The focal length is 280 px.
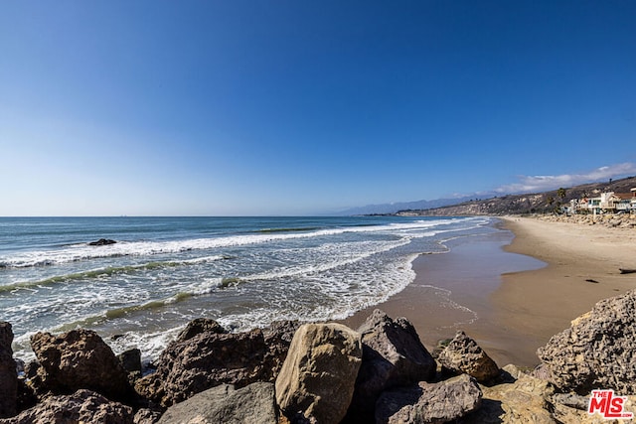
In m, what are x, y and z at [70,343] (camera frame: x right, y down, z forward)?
(-3.42, 1.81, 3.82)

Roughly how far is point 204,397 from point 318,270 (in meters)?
11.7

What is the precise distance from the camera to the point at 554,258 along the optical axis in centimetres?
1741

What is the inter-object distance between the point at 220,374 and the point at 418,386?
253 centimetres

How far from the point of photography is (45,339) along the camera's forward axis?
153 inches

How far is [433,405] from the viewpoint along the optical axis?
9.59 feet

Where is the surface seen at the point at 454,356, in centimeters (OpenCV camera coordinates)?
(207, 220, 420)

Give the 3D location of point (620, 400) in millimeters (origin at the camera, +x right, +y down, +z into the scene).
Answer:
(3178, 1983, 2902)

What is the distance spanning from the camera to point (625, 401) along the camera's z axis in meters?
2.86

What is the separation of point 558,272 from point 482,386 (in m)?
13.4

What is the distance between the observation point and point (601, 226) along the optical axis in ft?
129

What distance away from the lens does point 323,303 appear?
30.6 feet

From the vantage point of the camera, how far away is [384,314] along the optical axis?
4.79 m

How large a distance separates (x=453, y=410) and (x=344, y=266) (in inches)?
500

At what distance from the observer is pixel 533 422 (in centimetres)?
274

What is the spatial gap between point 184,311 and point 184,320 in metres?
0.84

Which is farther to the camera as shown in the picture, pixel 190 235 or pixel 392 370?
pixel 190 235

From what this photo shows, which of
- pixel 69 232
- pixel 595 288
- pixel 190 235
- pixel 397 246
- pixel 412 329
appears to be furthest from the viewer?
pixel 69 232

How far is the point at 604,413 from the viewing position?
115 inches

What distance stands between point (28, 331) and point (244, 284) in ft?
20.9

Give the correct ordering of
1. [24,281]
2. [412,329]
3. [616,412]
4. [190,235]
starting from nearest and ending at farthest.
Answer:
[616,412] < [412,329] < [24,281] < [190,235]

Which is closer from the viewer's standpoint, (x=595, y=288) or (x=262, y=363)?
(x=262, y=363)

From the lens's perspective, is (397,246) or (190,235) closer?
(397,246)
